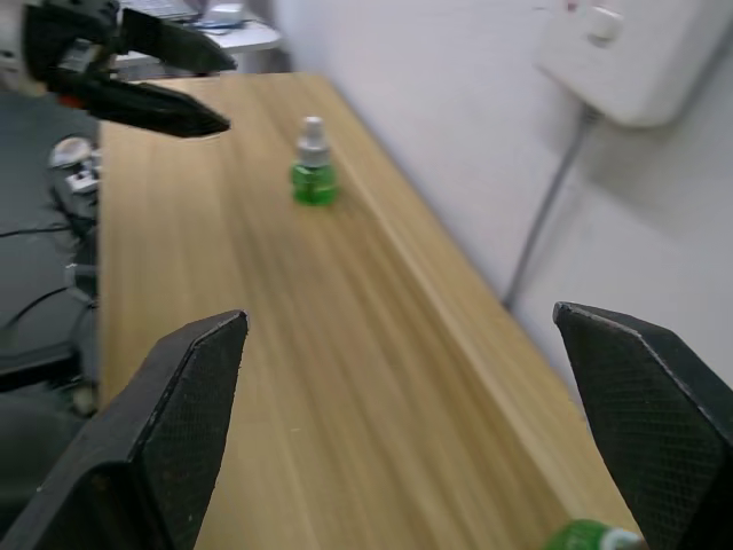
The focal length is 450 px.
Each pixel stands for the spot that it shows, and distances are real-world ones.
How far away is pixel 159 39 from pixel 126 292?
0.173 m

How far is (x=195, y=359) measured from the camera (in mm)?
75

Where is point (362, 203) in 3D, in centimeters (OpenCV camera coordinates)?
(-0.4, -6.7, 41.1)

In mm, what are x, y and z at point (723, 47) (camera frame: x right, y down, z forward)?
(148, -95, 183)

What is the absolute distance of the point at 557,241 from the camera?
29.6 centimetres

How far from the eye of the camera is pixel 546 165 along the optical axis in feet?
0.949

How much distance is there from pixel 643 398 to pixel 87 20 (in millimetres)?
302

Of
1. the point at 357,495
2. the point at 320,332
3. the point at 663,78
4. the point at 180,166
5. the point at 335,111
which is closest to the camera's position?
the point at 663,78

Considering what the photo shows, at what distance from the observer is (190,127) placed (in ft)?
0.877

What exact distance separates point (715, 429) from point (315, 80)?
61.5cm

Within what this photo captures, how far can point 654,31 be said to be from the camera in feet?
0.596

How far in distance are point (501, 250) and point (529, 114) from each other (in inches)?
4.11

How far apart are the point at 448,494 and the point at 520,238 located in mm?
181

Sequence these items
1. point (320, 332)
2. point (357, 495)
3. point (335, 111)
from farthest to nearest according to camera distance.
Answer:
point (335, 111) > point (320, 332) > point (357, 495)

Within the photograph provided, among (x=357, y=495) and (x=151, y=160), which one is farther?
(x=151, y=160)

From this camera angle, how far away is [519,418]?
290 mm

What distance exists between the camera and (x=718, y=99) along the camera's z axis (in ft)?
0.629

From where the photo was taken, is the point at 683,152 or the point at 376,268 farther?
the point at 376,268

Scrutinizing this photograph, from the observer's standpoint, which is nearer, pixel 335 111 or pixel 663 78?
pixel 663 78

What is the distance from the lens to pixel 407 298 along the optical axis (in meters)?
0.340

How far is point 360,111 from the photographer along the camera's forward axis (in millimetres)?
532

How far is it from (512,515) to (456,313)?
138mm

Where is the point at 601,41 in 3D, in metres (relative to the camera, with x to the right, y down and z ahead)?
(0.109, -0.109, 0.204)
